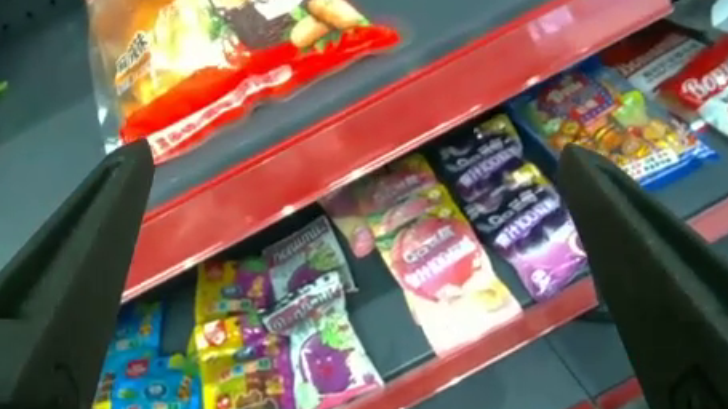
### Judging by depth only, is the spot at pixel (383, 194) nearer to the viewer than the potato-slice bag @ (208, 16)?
Nope

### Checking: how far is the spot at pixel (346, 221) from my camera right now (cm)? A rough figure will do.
75 cm

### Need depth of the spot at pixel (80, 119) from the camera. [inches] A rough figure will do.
14 in

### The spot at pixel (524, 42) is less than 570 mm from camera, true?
Yep

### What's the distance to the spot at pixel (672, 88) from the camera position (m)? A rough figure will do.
0.72 m

